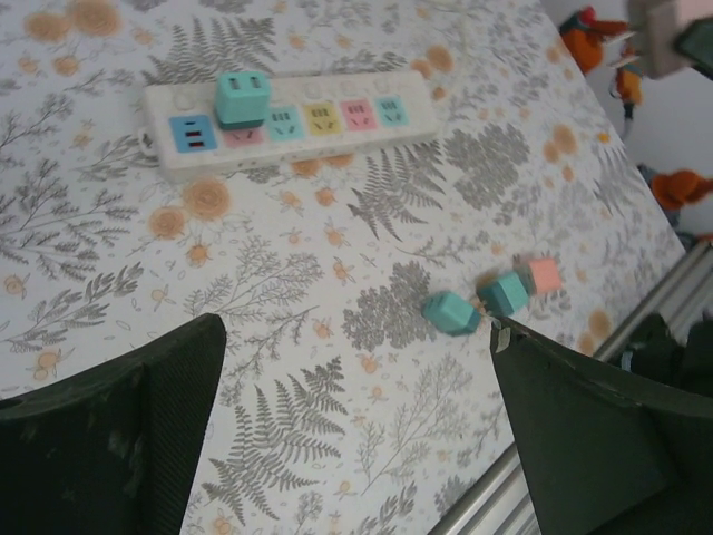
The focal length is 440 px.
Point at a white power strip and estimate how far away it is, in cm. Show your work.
Pixel: (342, 114)
Opposite edges: (139, 135), (435, 117)
Size in the image = √((435 − 139)² + (135 − 117)²) = 297 px
True size ≈ 30.7 cm
Distance = focal length × true size / size in the image = 440 × 30.7 / 297 = 45.5 cm
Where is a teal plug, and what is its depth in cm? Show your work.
Pixel: (453, 317)
Opposite edges: (428, 299), (474, 330)
Size in the image = √((474 − 428)² + (330 − 299)²) = 55 px
True size ≈ 5.6 cm
Distance = focal length × true size / size in the image = 440 × 5.6 / 55 = 44.8 cm
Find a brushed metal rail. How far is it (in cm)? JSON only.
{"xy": [496, 506], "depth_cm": 45.1}
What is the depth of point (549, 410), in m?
0.102
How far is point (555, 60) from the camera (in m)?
0.659
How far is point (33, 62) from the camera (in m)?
0.368
